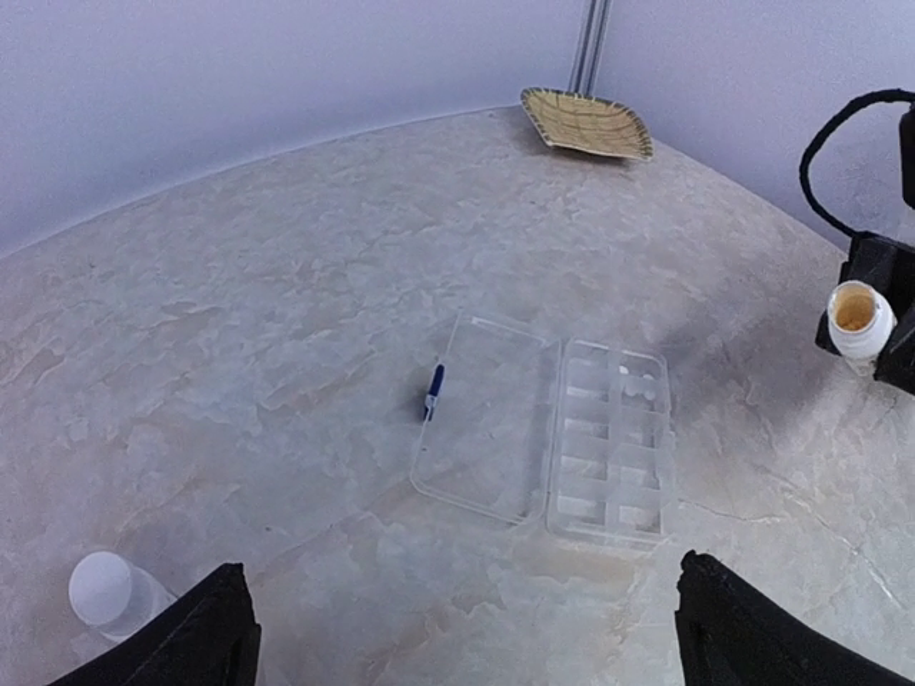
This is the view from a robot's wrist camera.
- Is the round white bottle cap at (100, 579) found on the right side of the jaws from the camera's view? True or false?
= false
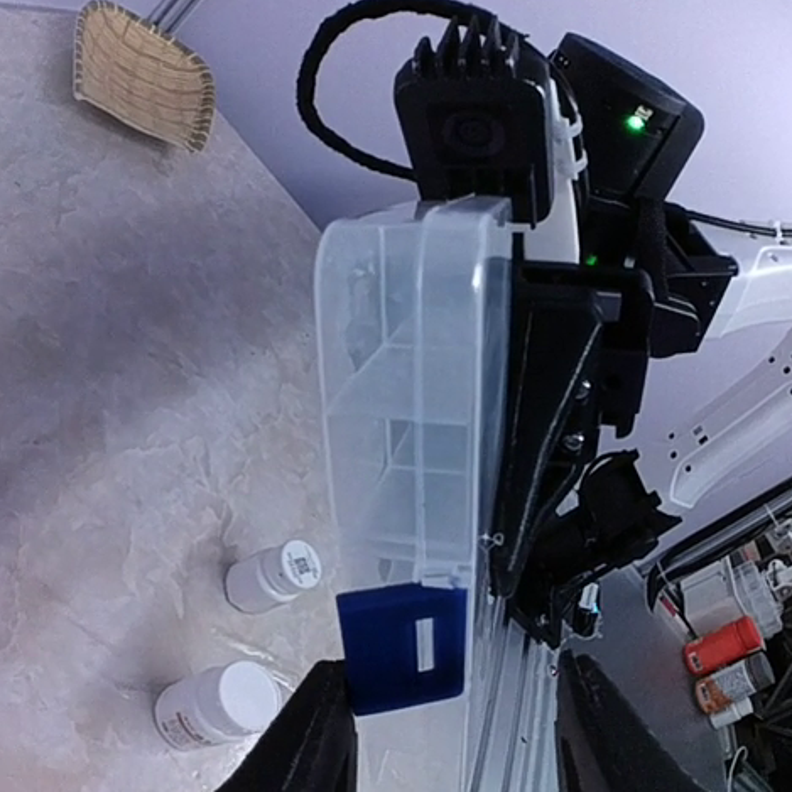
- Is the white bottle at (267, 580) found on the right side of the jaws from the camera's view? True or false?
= false
